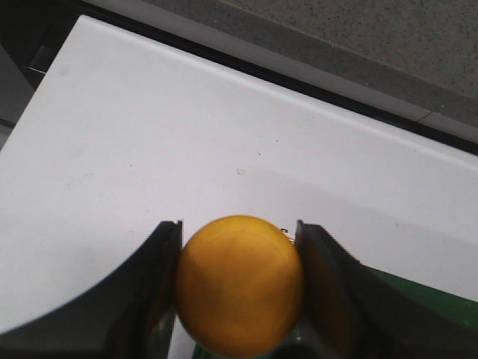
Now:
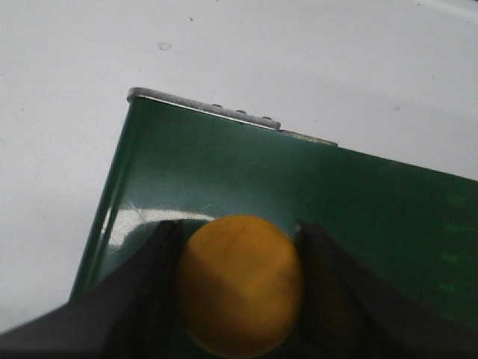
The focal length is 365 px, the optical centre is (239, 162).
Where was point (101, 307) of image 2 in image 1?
on the gripper
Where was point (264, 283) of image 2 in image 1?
moved
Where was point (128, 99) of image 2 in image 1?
hidden
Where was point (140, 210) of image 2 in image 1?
hidden
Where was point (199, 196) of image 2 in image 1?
hidden
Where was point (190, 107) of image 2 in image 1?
hidden
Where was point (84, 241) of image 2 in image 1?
hidden
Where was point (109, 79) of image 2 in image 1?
[203, 193]
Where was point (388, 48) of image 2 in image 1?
[391, 181]
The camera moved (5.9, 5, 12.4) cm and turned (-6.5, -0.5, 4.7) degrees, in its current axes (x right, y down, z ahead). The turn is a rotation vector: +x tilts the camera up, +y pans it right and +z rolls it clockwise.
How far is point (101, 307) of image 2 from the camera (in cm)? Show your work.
Match in image 1: it moves with the camera, so can't triangulate
Depth by eye ≈ 7.1 cm
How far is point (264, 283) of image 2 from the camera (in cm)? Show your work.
Match in image 1: it moved, so can't triangulate
Depth by eye ≈ 10.5 cm
